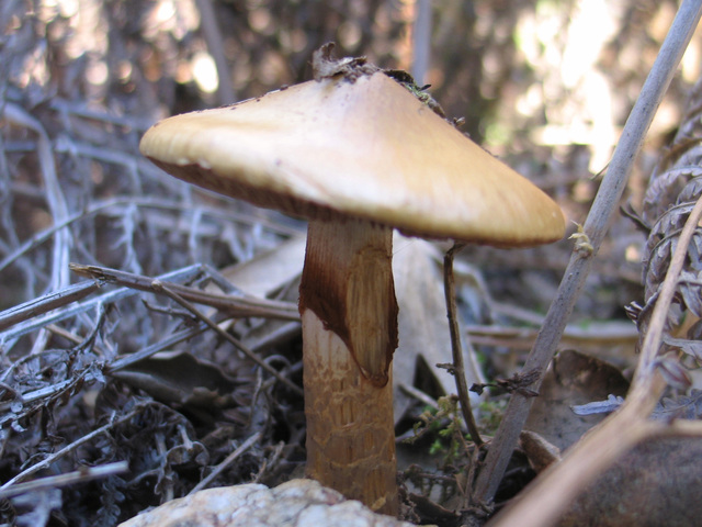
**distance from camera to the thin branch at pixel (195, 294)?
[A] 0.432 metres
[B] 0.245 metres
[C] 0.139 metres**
C

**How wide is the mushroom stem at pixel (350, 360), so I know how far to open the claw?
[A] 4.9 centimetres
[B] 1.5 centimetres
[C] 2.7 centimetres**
B

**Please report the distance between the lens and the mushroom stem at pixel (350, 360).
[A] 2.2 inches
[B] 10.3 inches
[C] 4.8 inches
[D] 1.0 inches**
C

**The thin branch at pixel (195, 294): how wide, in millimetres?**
3 millimetres

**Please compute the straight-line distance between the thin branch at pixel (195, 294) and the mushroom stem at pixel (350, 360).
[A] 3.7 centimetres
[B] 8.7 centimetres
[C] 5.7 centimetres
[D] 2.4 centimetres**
A

